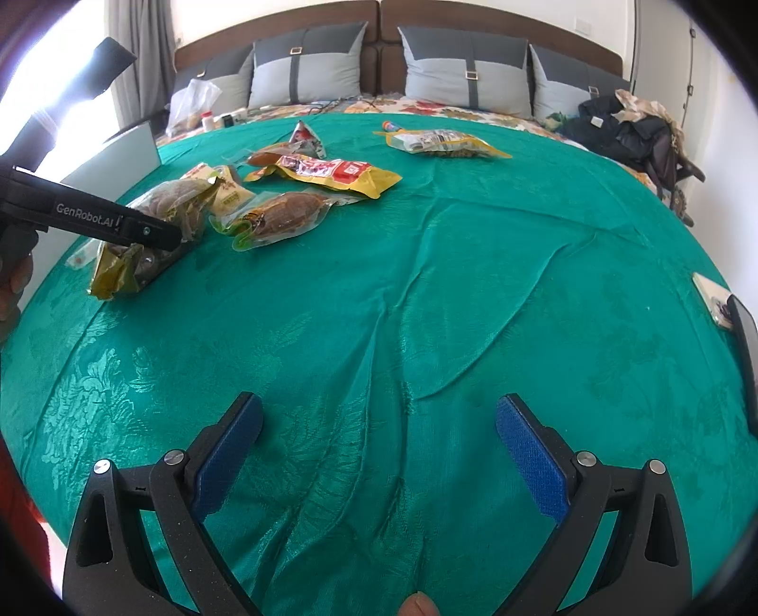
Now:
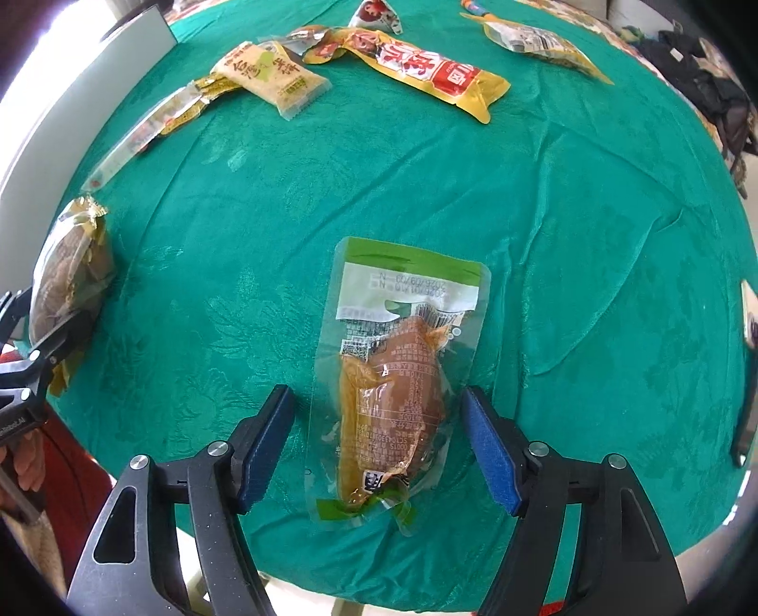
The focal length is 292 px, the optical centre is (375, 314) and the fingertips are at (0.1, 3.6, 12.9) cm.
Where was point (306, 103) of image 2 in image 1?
[237, 212]
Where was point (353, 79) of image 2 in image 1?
[275, 190]
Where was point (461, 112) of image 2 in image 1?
[355, 197]
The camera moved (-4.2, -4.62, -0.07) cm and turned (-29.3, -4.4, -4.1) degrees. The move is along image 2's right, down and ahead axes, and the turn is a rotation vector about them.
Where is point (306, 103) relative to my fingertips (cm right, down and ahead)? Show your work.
Same point in image 1: (237, 212)
Lens distortion: too large to triangulate
Depth by eye ≈ 13.8 cm
Right of the camera ≈ -4.1 cm
Down from the camera ≈ -12.6 cm
Offset = (right, down, depth) - fingertips = (-4.1, -12.6, 13.8) - (0.1, 3.6, 12.9) = (-4.2, -16.2, 0.9) cm
Would the fingertips close on that exact spot? no
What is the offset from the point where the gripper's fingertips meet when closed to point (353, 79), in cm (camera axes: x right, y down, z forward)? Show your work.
Same point in image 1: (275, 190)
Lens distortion: too large to triangulate
Depth by eye ≈ 14.6 cm
Right of the camera ≈ -1.4 cm
Down from the camera ≈ -15.4 cm
Offset = (right, down, depth) - fingertips = (-1.4, -15.4, 14.6) - (0.1, 3.6, 12.9) = (-1.5, -19.0, 1.7) cm
Would the fingertips close on that exact spot? no
